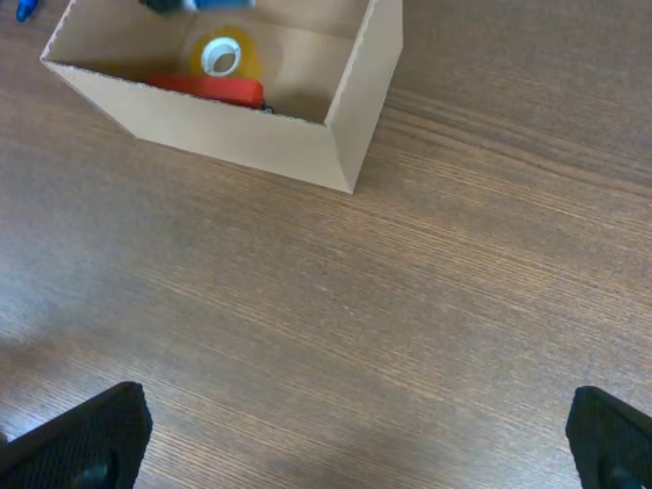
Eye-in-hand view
Measure how far point <527, 175> and point <565, 360> are from each other. Give it in inches. A rough figure will do. Number only. 5
Given point <565, 360> and point <232, 322>, return the one closer to the camera. point <565, 360>
Give the depth of point <624, 169> relative to the camera. Give it in inches. A rough figure will do. Number only. 12
